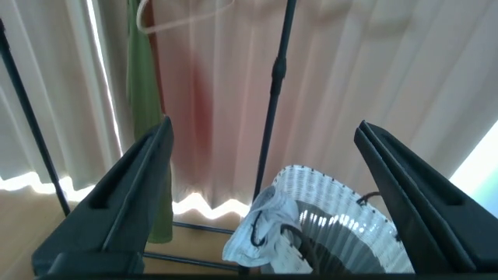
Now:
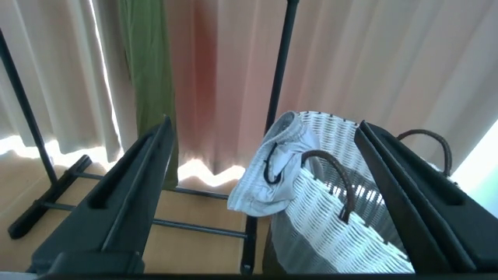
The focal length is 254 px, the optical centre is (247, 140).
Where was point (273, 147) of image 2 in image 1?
[258, 213]
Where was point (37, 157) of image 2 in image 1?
[53, 192]
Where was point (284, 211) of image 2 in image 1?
[269, 264]
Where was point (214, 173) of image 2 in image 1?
[212, 207]
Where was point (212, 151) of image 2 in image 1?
[210, 187]
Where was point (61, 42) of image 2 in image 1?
[79, 102]
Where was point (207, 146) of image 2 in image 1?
[205, 182]
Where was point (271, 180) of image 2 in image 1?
[257, 242]
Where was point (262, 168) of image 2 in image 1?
[250, 230]
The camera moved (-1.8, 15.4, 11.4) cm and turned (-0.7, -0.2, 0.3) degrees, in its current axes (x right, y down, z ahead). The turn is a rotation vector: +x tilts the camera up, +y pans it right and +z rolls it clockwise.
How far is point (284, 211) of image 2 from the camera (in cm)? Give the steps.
Same point in image 1: (269, 264)
Lens distortion: small
Corrected for the turn = (269, 264) rotated by (0.7, 0.2, -0.3) degrees = (270, 260)
Disparity in y = 260 - 211 = 49 px
Pixels from centre = 260 - 140 = 120 px
Depth = (focal length * move down - pixels from centre * move ahead) / disparity = (254 * 15.4 - 120 * 11.4) / 49 = (3911.6 - 1368) / 49 = 2543.6 / 49 = 51.9 cm
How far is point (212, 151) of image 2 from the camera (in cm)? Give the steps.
Same point in image 1: (210, 187)
Lens distortion: small
Corrected for the turn = (210, 187) rotated by (0.7, 0.2, -0.3) degrees = (211, 184)
Disparity in y = 184 - 151 = 33 px
Pixels from centre = 184 - 140 = 44 px
Depth = (focal length * move down - pixels from centre * move ahead) / disparity = (254 * 15.4 - 44 * 11.4) / 33 = (3911.6 - 501.6) / 33 = 3410 / 33 = 103.3 cm
